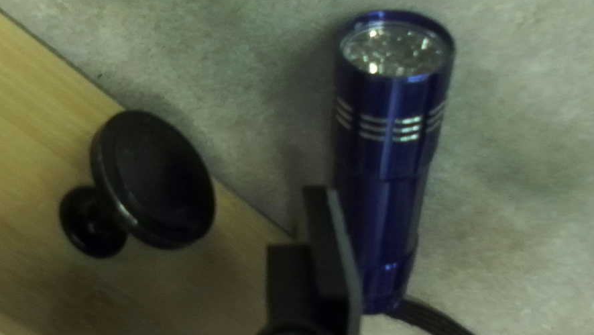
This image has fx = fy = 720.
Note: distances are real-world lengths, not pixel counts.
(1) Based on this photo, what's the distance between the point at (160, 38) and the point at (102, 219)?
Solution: 2 in
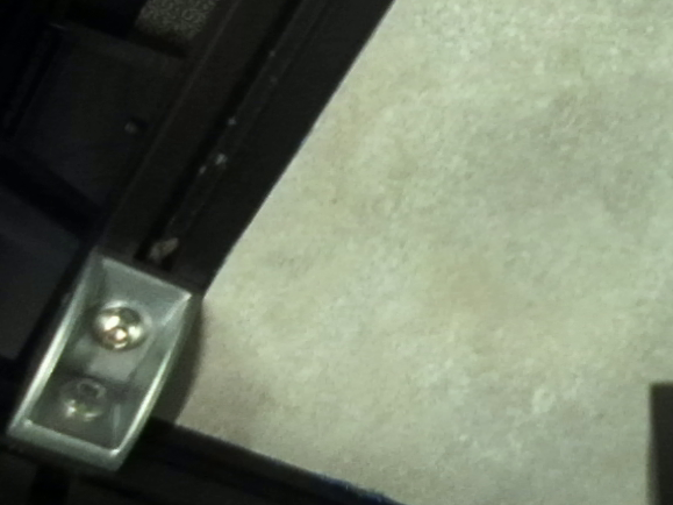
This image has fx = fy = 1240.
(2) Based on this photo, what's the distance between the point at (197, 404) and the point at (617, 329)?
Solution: 3 in
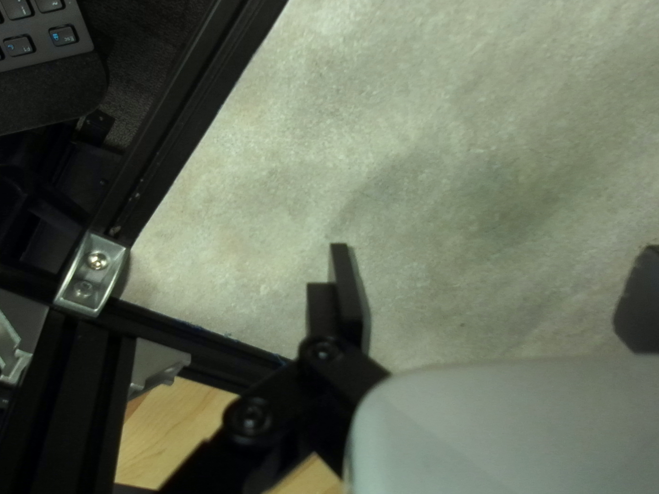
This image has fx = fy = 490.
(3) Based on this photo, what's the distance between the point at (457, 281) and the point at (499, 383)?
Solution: 8 in
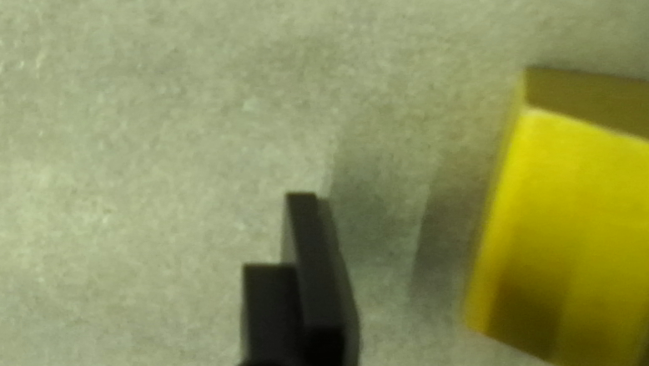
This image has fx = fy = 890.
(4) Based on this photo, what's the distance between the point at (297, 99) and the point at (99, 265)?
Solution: 2 in
